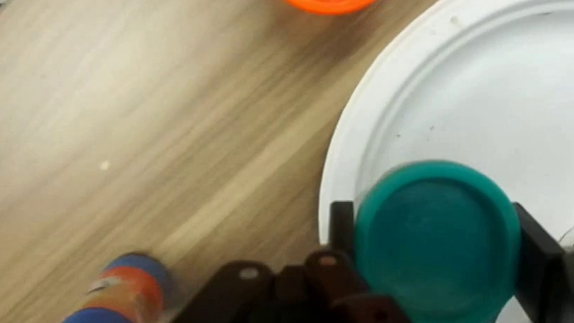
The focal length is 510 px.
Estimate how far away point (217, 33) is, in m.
0.223
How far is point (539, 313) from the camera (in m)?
0.136
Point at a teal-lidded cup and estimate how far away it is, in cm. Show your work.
Position in the image: (438, 228)
Edge pixels: (373, 186), (508, 299)
Size in the image = √((508 - 373)² + (299 - 186)²) = 176 px
Real size ≈ 5.0 cm
Distance from the camera = focal length × real size / size in the image = 510 × 5.0 / 176 = 14.5 cm
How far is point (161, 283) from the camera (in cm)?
23.7
